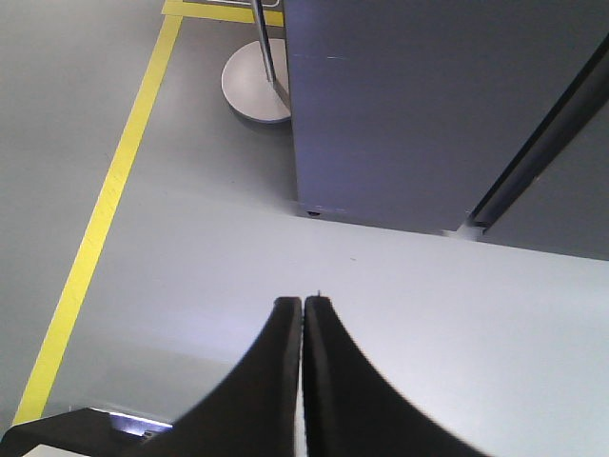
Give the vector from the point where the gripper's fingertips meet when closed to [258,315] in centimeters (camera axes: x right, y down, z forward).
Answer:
(-10.6, 19.2, 93.5)

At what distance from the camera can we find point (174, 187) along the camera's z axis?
1.19 m

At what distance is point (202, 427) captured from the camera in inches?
2.64

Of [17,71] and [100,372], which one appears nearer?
[100,372]

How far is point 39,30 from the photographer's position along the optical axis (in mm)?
1432

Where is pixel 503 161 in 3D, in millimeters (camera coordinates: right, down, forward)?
(328, -92, 787)

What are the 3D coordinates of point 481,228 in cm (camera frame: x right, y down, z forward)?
(41.0, 2.9, 110.6)

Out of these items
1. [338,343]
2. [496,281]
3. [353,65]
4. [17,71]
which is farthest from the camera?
[17,71]

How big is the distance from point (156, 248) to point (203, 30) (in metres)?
0.67

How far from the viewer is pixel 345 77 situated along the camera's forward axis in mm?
657

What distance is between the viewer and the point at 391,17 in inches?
21.78

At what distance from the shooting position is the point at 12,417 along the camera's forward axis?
3.322ft

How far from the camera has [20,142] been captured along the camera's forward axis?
4.193ft

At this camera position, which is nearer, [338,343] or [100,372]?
[338,343]

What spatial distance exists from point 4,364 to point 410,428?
124.0 cm

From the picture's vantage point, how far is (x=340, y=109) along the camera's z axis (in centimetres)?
72.6

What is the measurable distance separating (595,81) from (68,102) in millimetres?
1258

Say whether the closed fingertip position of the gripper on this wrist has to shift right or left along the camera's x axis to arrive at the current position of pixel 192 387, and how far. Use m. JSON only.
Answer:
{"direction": "left", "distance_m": 0.241}

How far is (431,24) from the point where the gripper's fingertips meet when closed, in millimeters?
523

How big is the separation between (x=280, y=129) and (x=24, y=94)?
2.448ft

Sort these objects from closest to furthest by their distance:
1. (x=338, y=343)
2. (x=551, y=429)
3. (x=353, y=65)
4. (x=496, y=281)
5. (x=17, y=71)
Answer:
(x=338, y=343) → (x=353, y=65) → (x=551, y=429) → (x=496, y=281) → (x=17, y=71)

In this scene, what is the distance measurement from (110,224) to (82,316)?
0.743ft

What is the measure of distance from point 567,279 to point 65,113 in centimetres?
133.2

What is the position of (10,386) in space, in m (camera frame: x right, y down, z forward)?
(-0.644, 0.369, 1.037)

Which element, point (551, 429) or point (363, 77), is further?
point (551, 429)

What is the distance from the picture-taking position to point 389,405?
7.3 centimetres

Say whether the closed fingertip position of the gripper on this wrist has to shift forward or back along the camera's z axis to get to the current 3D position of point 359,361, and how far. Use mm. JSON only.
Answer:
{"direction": "back", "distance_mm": 33}
